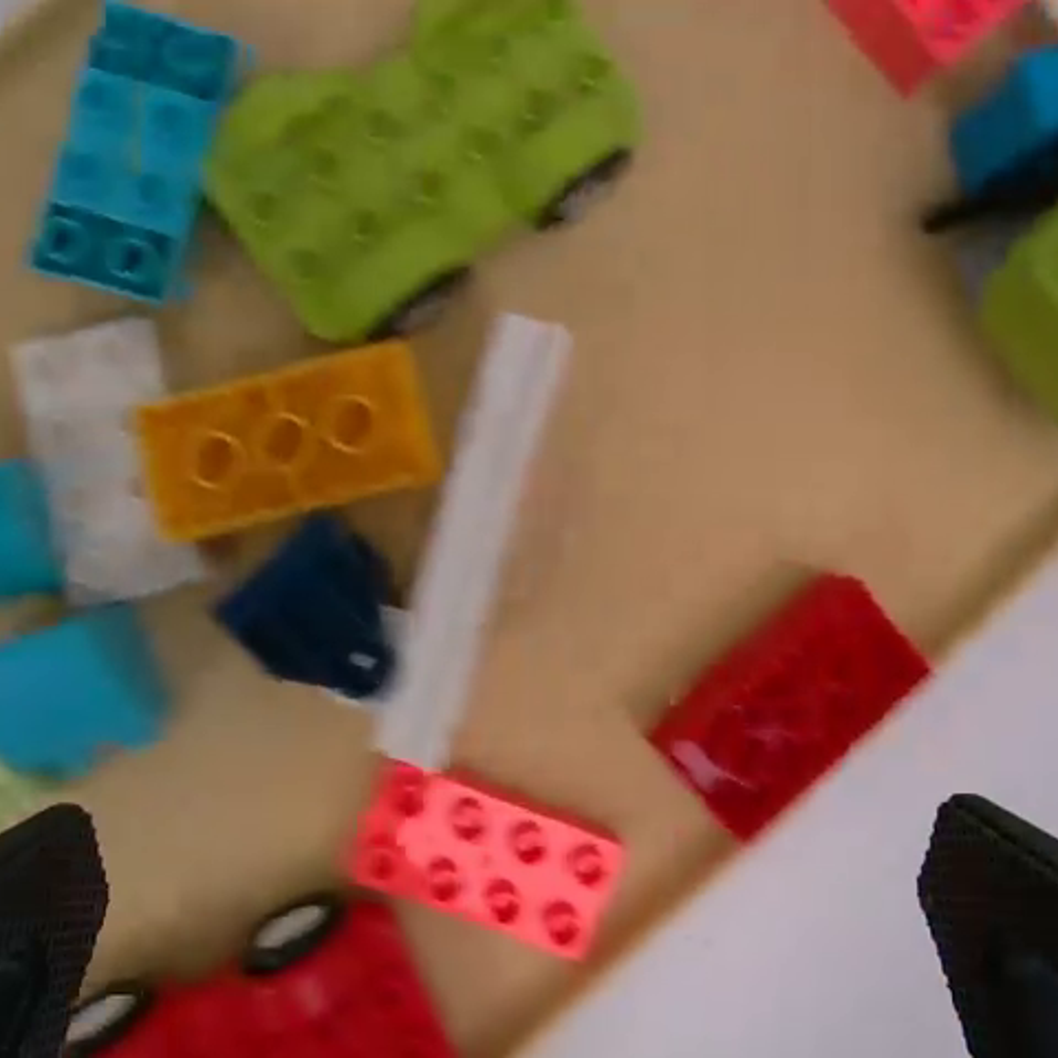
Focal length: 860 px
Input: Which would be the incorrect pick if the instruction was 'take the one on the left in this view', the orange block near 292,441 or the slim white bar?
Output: the slim white bar
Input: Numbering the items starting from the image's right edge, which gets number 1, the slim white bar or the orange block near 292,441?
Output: the slim white bar
